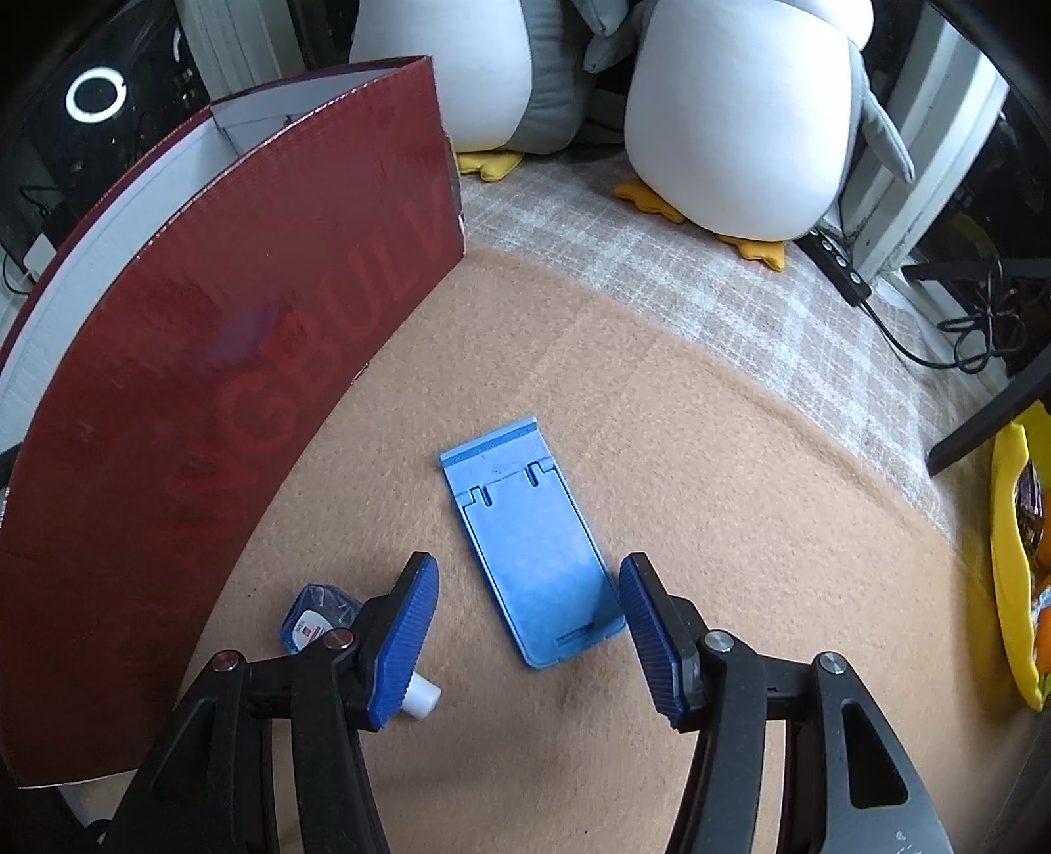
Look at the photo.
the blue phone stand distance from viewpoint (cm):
13
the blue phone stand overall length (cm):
8
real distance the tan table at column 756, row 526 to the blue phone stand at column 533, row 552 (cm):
8
